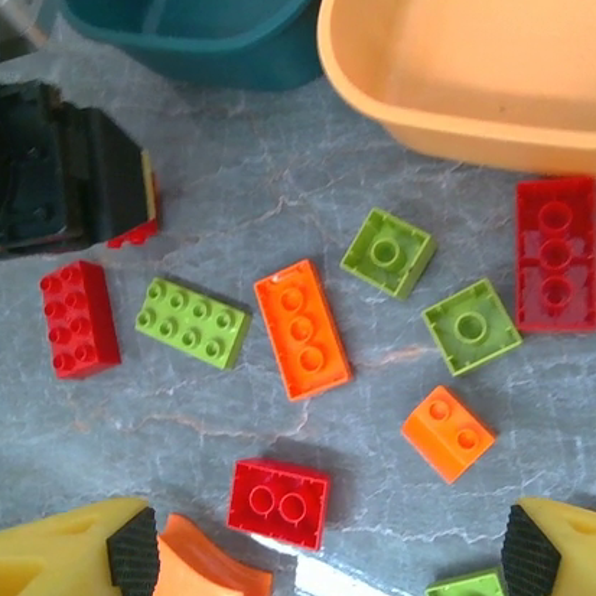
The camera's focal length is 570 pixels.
Q1. Turning the camera which way, right or left, would succeed in moving the small orange brick at <448, 433> toward the centre of the frame?
A1. right

Q2. After turning the picture upside down, would the long orange brick at <303, 329> end up nearer the top edge than the red two-stud brick at <279, 502>?
A2. no

Q3. Of the two upright gridlines in a rule-of-thirds overlay, which one, left or right, is closer to the small orange brick at <448, 433>?
A3. right

Q4. If this photo is mirrored horizontally, which side of the long red brick at <557, 253> will the long orange brick at <303, 329> be on, right or left?
A4. right

Q5. If the photo were rotated 180 degrees, would the red two-stud brick at <279, 502> be to the left or right of the long red brick at <557, 253>?
A5. right

